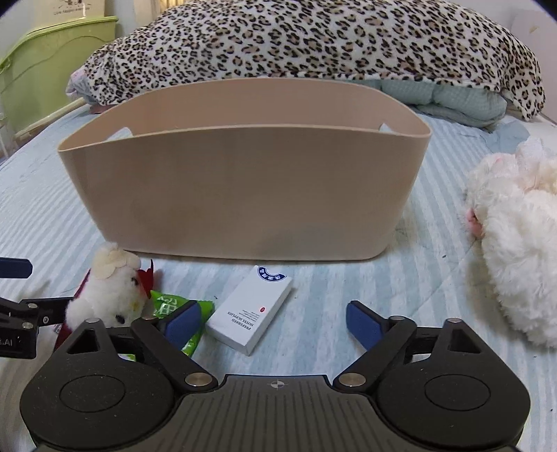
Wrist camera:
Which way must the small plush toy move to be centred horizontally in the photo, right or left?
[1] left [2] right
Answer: 2
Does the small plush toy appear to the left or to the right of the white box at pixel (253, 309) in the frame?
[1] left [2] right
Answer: 1
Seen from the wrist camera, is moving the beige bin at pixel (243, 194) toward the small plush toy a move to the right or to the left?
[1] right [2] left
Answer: 2
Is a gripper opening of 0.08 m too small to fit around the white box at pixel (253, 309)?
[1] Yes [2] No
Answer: 2
